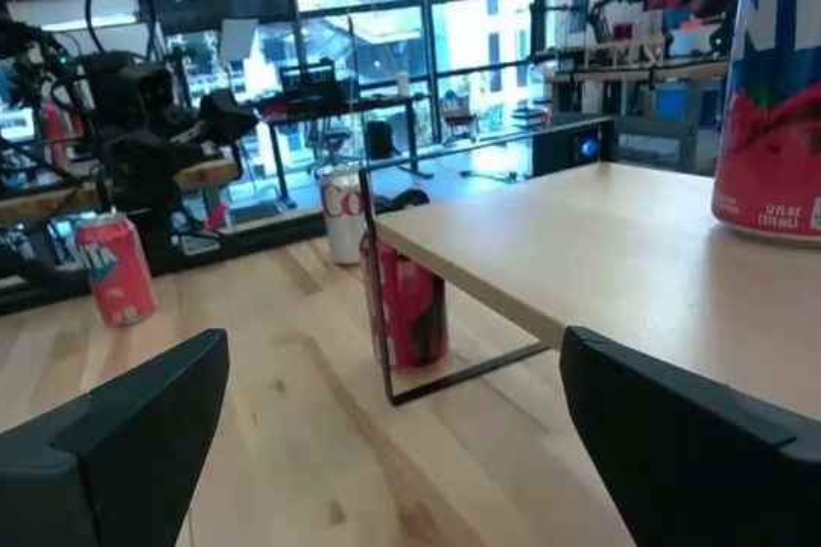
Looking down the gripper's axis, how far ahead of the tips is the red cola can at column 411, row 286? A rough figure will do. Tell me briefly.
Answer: Around 259 mm forward.
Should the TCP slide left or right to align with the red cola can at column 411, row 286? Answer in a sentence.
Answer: I'm going with right.
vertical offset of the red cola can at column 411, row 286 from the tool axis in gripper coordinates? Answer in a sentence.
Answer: Shift 91 mm down.
